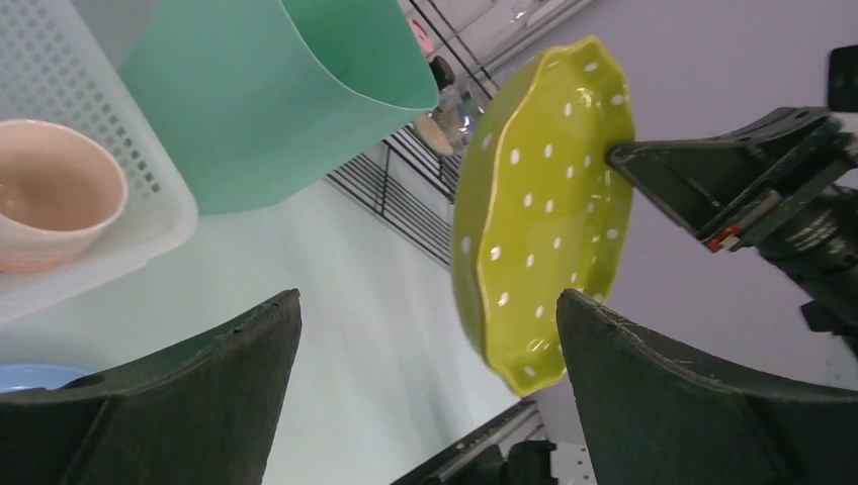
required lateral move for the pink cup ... left
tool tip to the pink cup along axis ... 0.17 m
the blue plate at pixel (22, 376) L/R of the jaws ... left
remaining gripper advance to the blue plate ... 0.04 m
